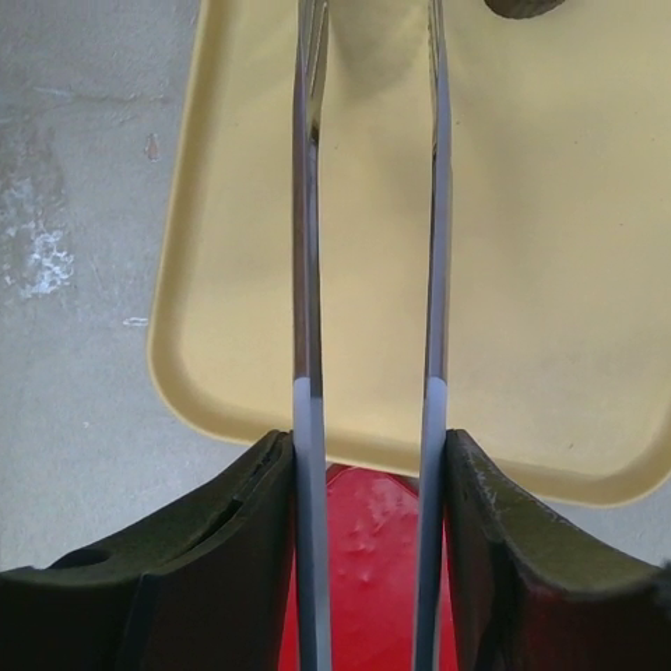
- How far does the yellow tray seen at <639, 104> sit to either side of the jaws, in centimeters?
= 9.6 to the right
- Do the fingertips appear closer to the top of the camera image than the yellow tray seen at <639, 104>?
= no
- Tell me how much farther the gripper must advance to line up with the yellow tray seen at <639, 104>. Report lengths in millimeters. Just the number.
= 135
